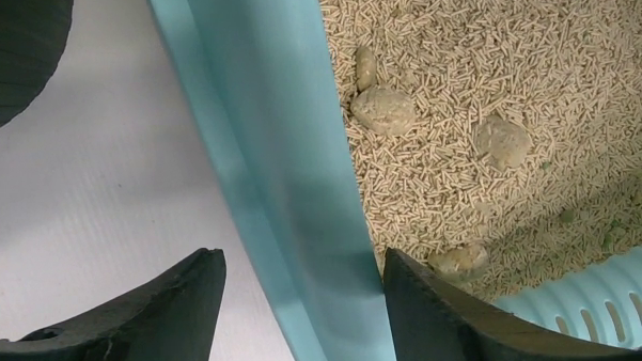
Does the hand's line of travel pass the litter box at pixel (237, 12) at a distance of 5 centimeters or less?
No.

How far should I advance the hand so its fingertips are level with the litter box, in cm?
About 3.3 centimeters.

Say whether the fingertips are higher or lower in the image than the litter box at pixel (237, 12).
Lower.

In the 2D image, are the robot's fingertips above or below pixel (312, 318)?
Above.

